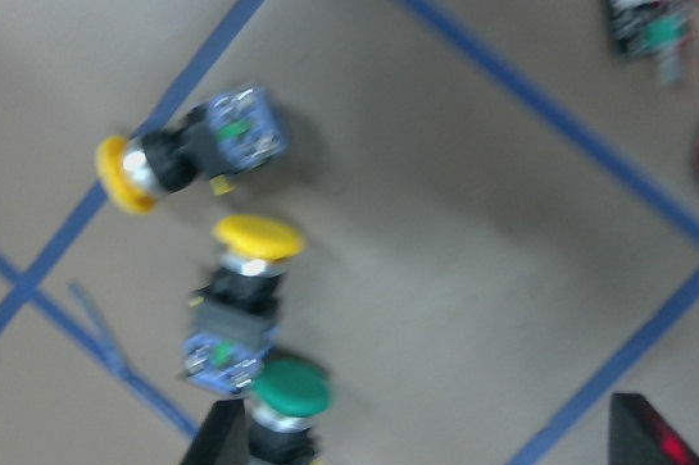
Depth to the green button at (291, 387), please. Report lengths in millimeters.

283 millimeters.

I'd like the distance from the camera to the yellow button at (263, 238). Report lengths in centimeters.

27.6 centimeters.

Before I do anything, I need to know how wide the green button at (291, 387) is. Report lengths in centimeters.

3.5 centimeters.

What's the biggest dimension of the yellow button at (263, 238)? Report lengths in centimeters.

4.4 centimeters.

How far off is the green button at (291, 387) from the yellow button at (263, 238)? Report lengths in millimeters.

73 millimeters.

